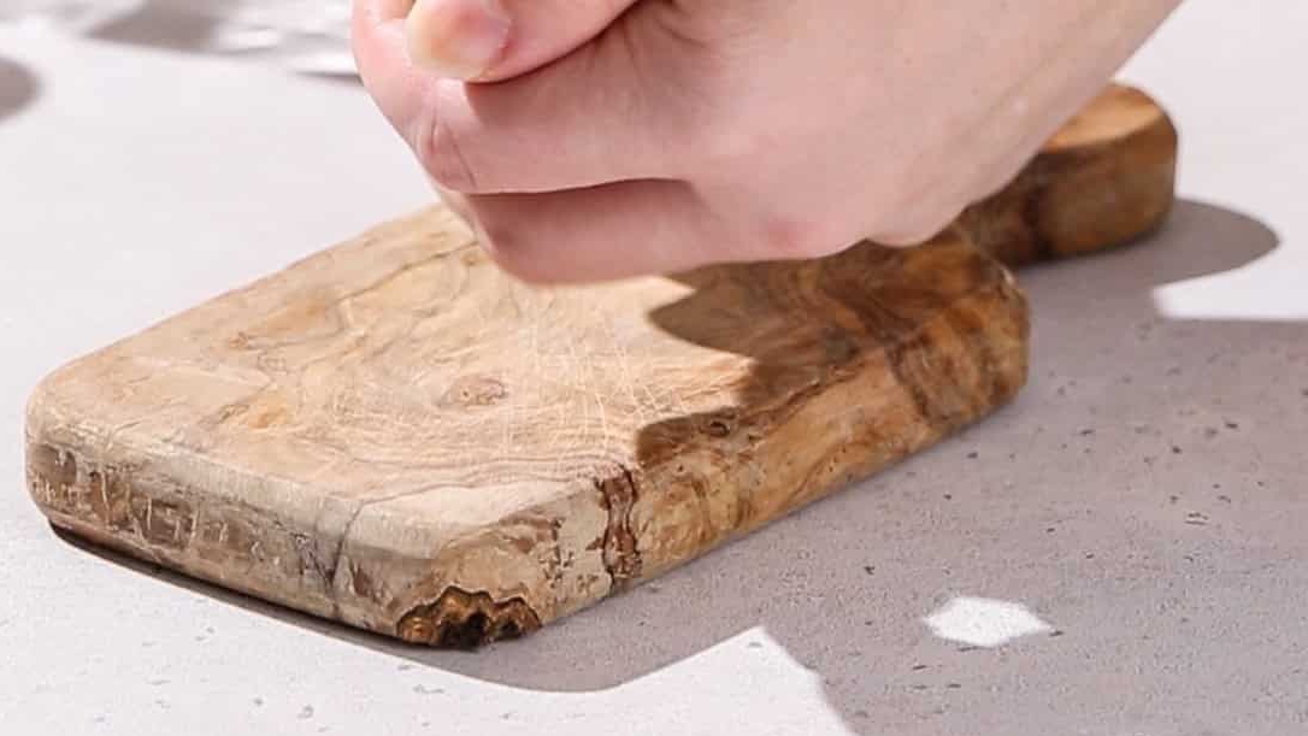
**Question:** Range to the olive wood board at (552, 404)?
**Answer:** About 80.3 centimeters

